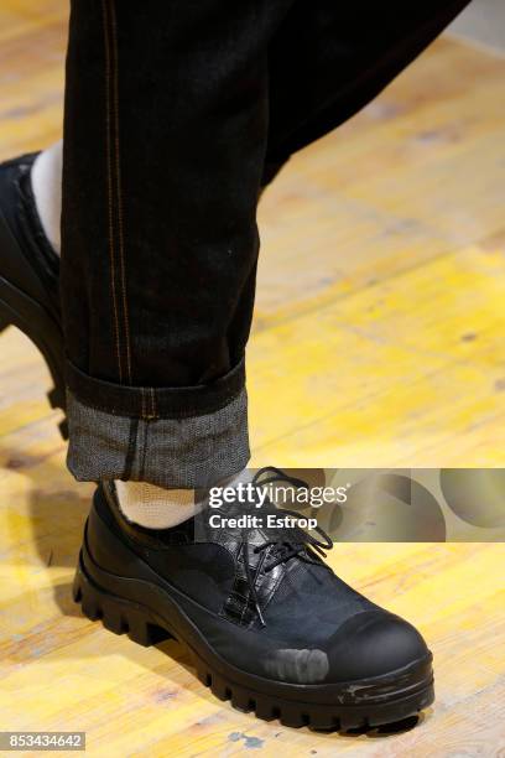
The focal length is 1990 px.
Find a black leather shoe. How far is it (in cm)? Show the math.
Pixel: (255, 618)
Edges: (84, 539), (431, 697)
Size in pixels = √((431 − 84)² + (697 − 539)²) = 381 px
Real size ≈ 28.2 cm
Distance from the camera = focal length × real size ÷ size in pixels = 1990 × 28.2 ÷ 381 = 147.3 cm
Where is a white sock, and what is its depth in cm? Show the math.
Pixel: (164, 502)
Edges: (120, 508), (248, 479)
Size in pixels = √((248 − 120)² + (508 − 479)²) = 131 px
Real size ≈ 9.8 cm
Distance from the camera = focal length × real size ÷ size in pixels = 1990 × 9.8 ÷ 131 = 148.9 cm
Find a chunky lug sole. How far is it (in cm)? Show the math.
Pixel: (239, 683)
Edges: (73, 593), (402, 720)
Size in pixels = √((402 − 73)² + (720 − 593)²) = 353 px
Real size ≈ 25.7 cm
Distance from the camera = focal length × real size ÷ size in pixels = 1990 × 25.7 ÷ 353 = 144.9 cm
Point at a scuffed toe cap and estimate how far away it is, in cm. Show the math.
Pixel: (373, 647)
Edges: (328, 658), (420, 634)
Size in pixels = √((420 − 328)² + (658 − 634)²) = 95 px
Real size ≈ 6.8 cm
Distance from the camera = focal length × real size ÷ size in pixels = 1990 × 6.8 ÷ 95 = 142.4 cm
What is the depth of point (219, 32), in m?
1.301
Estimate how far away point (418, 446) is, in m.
1.802
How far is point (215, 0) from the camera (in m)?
1.287
